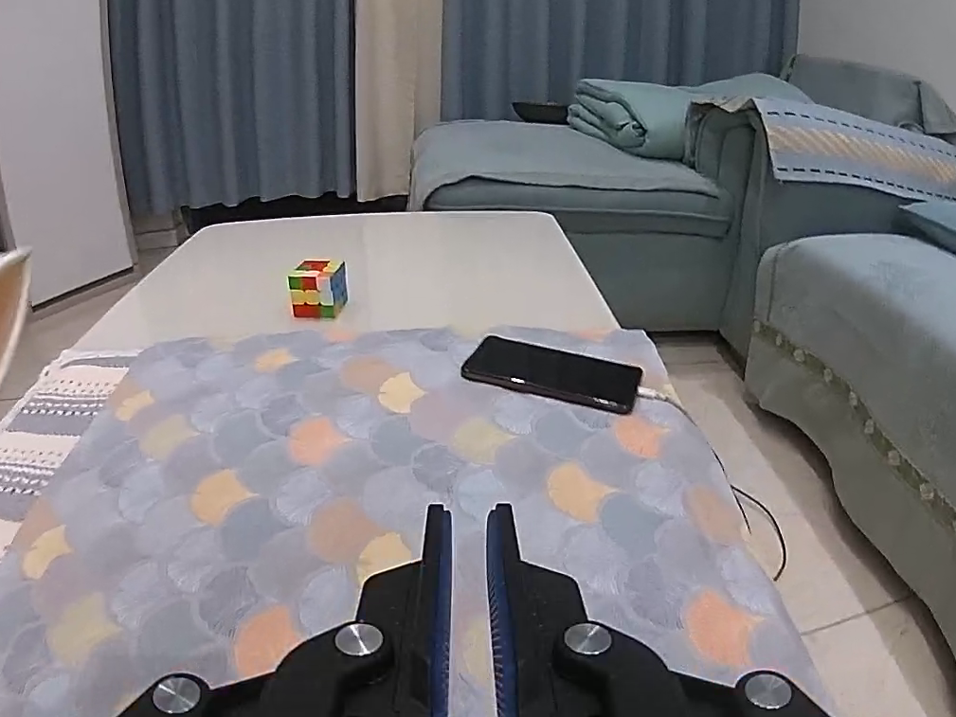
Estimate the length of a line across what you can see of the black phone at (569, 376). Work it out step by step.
True size ~ 16.5 cm
Edge pixels: (470, 355), (638, 392)
Size in the image = sqrt((638 - 470)**2 + (392 - 355)**2) = 172 px
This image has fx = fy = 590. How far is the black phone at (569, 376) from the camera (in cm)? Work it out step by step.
Depth = focal length * true size / size in the image = 590 * 16.5 / 172 = 56.6 cm
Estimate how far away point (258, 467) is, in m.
0.436
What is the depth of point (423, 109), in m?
2.036
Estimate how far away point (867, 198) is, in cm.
100.0
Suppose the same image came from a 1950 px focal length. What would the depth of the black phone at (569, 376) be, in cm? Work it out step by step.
Depth = focal length * true size / size in the image = 1950 * 16.5 / 172 = 187.1 cm
